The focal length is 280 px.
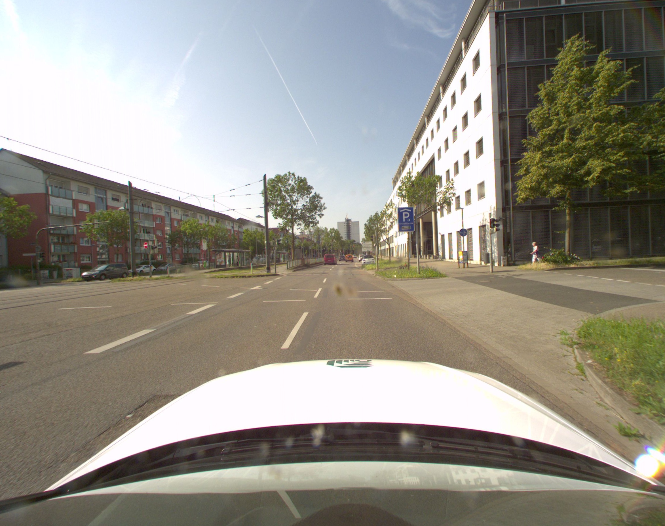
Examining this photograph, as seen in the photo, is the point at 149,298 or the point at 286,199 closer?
the point at 149,298

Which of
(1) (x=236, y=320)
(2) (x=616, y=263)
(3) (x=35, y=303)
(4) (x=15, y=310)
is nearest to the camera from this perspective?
(1) (x=236, y=320)

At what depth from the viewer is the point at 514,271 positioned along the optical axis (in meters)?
15.4

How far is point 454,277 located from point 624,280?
660 cm

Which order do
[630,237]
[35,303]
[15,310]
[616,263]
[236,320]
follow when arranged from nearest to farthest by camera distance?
1. [236,320]
2. [15,310]
3. [35,303]
4. [616,263]
5. [630,237]

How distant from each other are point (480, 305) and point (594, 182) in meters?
15.2

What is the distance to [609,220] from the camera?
1859 cm

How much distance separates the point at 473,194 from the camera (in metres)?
23.3

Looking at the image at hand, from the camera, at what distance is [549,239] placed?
62.6ft

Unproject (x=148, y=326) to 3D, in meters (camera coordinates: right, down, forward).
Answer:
(-4.20, 1.42, 6.56)

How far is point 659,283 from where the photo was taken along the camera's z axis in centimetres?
903

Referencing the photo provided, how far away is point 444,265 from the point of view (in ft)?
79.8

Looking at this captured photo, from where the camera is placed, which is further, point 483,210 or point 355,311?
point 483,210

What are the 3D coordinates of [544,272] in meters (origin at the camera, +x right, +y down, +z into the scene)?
(11.13, 0.52, 13.94)

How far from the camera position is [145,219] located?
2303 inches

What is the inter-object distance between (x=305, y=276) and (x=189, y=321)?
560 inches

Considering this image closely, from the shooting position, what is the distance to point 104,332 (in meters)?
6.19

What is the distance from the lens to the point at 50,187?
39958mm

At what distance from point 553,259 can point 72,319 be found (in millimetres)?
21680

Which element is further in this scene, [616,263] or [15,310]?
[616,263]

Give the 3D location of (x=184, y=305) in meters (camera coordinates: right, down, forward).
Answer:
(-4.91, 1.37, 9.46)

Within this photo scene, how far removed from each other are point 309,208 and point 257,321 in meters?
25.6

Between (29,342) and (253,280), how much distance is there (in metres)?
13.9
